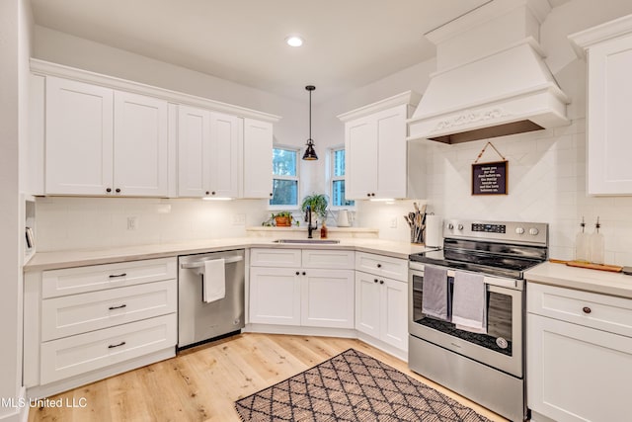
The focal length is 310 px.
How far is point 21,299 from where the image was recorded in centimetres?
192

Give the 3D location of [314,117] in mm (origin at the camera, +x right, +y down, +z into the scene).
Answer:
(-21, -1321, 4410)

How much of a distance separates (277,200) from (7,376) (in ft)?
9.76

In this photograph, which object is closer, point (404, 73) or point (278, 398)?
point (278, 398)

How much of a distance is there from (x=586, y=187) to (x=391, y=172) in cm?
145

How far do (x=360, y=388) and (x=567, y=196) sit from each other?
6.53 ft

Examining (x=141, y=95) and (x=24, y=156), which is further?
(x=141, y=95)

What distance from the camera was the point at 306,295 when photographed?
3049 millimetres

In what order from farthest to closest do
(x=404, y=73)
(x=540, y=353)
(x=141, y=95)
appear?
(x=404, y=73)
(x=141, y=95)
(x=540, y=353)

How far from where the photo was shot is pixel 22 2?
1883 mm

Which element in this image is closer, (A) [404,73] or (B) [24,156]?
(B) [24,156]

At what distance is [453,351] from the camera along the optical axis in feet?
7.14

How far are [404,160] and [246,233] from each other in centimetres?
204

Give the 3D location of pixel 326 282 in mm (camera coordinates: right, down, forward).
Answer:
(100, 687, 3027)

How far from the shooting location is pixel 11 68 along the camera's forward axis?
5.67ft

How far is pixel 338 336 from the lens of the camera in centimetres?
306

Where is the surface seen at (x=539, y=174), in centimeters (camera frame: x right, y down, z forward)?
(167, -27, 234)

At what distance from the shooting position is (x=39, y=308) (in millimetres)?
2055

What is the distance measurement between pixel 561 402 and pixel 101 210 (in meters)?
3.61

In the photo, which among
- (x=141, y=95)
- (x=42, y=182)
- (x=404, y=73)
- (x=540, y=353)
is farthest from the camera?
(x=404, y=73)

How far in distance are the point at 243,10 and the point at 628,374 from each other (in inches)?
125

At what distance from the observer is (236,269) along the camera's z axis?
3.02m

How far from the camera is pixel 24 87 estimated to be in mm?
2014
